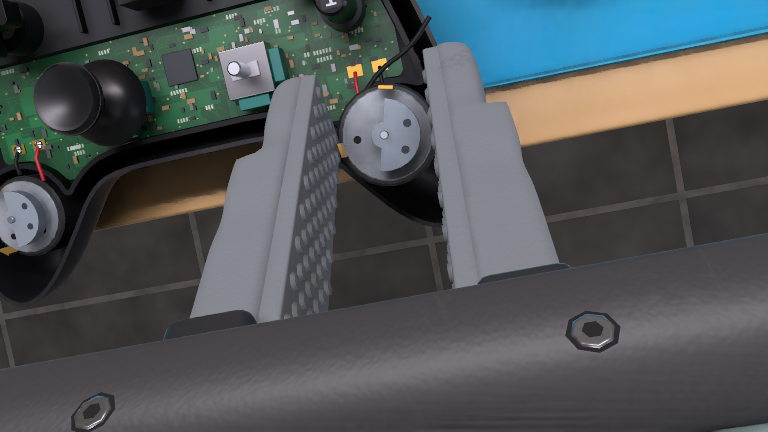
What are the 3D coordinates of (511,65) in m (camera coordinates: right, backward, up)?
(0.038, -0.193, 0.045)

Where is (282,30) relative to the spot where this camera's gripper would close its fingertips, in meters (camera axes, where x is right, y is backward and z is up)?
(-0.027, -0.029, 0.024)

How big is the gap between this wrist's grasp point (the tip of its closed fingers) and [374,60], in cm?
3.0

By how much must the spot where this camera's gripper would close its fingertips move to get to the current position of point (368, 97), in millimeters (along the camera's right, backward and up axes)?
(-2, -1, 1)

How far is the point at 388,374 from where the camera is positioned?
0.061 m

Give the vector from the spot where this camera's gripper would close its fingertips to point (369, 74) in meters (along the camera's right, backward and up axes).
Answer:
(-0.003, -0.027, 0.012)

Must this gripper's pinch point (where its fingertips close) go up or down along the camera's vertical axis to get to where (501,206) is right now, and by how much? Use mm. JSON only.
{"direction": "down", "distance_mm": 26}

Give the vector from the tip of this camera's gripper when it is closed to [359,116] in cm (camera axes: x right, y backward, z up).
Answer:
(-0.5, -0.2, -0.4)

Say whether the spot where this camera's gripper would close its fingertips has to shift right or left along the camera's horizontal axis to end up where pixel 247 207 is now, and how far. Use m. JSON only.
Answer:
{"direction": "left", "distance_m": 0.022}

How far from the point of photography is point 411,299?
2.67 inches

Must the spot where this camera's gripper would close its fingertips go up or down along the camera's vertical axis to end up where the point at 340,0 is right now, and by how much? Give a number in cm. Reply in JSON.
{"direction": "up", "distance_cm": 2.4}

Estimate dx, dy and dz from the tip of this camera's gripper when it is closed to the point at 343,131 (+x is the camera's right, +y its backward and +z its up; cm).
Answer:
(-0.8, -0.3, -0.7)

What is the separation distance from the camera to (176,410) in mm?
64

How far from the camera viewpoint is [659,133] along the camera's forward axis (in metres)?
0.902

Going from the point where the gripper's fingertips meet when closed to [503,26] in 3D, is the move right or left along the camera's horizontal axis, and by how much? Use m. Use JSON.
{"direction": "right", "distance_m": 0.037}

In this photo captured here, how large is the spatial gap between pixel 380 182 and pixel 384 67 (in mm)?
30

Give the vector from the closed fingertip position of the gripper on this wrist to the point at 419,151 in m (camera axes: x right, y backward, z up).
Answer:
(0.009, -0.001, -0.012)

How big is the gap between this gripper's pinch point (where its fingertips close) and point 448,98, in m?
0.031

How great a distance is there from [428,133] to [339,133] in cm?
2.1

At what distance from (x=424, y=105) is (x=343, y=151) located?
2.2cm
